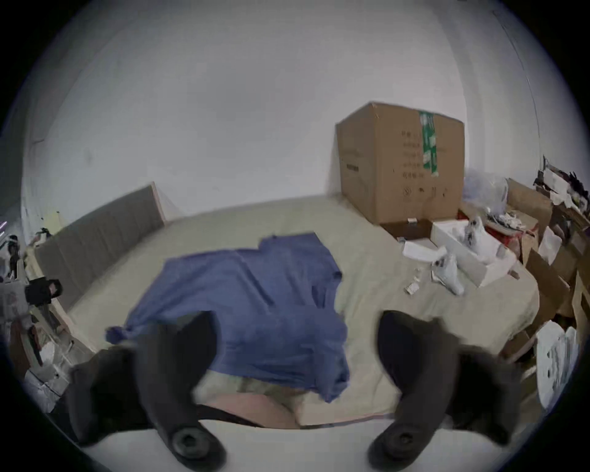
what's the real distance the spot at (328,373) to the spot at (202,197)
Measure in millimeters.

1383 millimetres

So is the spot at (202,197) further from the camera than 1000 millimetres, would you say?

Yes

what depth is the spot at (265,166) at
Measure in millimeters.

1152 millimetres

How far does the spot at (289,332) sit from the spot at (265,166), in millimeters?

1105 millimetres

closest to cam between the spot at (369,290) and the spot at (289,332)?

The spot at (289,332)

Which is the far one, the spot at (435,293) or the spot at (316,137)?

The spot at (316,137)

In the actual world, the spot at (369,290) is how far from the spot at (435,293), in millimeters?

175 millimetres

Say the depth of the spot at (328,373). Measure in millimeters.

215 millimetres

